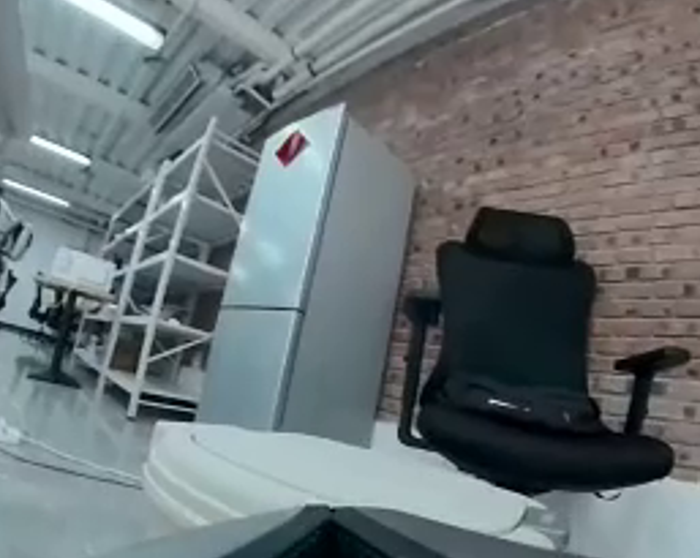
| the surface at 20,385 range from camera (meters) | 1.98 |
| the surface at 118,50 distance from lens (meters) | 3.14 |
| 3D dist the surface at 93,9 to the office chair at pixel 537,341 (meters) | 3.18 |
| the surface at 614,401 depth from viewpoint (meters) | 1.10 |
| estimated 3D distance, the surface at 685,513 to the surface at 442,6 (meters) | 2.42 |
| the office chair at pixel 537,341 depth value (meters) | 1.13 |
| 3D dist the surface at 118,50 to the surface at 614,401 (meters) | 4.26 |
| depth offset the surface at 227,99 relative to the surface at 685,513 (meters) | 2.40 |
